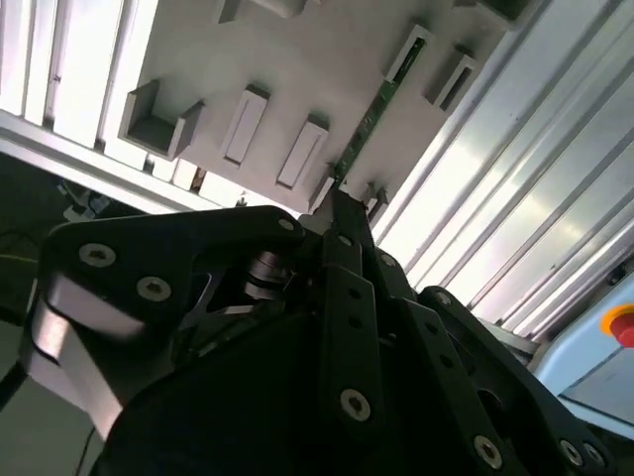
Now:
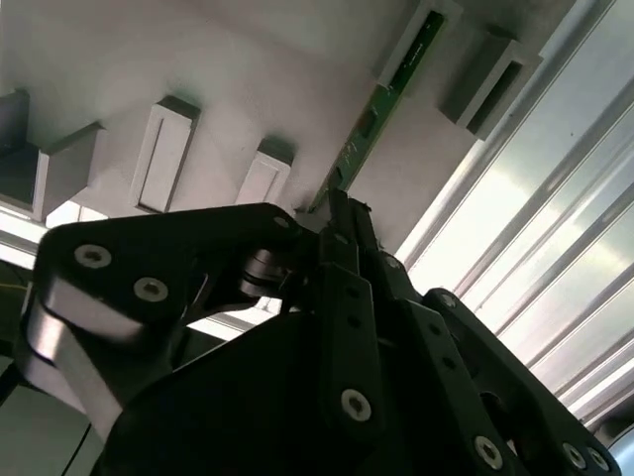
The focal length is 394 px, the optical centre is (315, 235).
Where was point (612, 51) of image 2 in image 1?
[533, 61]
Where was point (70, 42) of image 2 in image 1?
[192, 49]
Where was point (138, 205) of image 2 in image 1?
[224, 157]
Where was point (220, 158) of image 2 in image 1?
[280, 126]
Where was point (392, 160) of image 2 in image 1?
[393, 130]
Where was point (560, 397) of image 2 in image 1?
[514, 314]
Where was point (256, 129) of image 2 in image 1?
[305, 107]
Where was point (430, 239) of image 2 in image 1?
[418, 187]
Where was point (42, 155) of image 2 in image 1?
[180, 119]
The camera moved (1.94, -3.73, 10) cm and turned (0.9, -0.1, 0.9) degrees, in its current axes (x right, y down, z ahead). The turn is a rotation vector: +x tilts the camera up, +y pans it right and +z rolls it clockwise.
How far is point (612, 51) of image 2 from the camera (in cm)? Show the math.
Same point in image 1: (533, 61)
Lens distortion: small
Corrected for the turn = (533, 61) rotated by (-0.9, 0.1, -0.9) degrees = (530, 65)
Parallax in x = 530 − 612 = -82 px
Pixels from centre = 530 − 315 = 215 px
Depth = (focal length × move right − pixels from centre × move ahead) ÷ parallax = (394 × 1.94 − 215 × 10) ÷ (-82) = (764.36 − 2150) ÷ (-82) = -1385.64 ÷ (-82) = 16.9 cm
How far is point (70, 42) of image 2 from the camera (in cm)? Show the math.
Same point in image 1: (192, 49)
Lens distortion: small
Corrected for the turn = (192, 49) rotated by (-0.9, 0.1, -0.9) degrees = (191, 59)
Parallax in x = 191 − 70 = 121 px
Pixels from centre = 191 − 315 = -124 px
Depth = (focal length × move right − pixels from centre × move ahead) ÷ parallax = (394 × 1.94 − (-124) × 10) ÷ 121 = (764.36 − (-1240)) ÷ 121 = 2004.36 ÷ 121 = 16.6 cm
